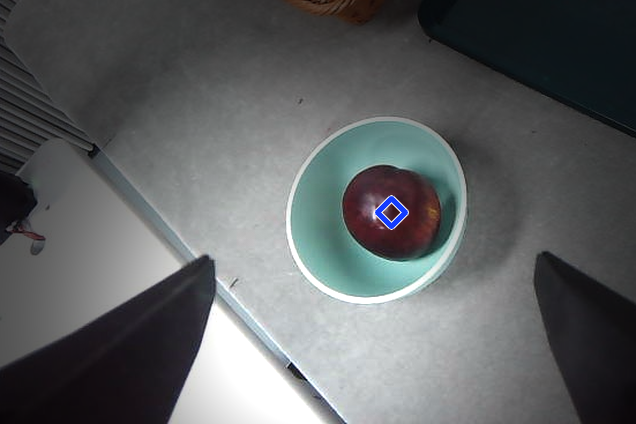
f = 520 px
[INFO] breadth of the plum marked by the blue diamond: 63 mm.
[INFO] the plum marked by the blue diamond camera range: 313 mm.
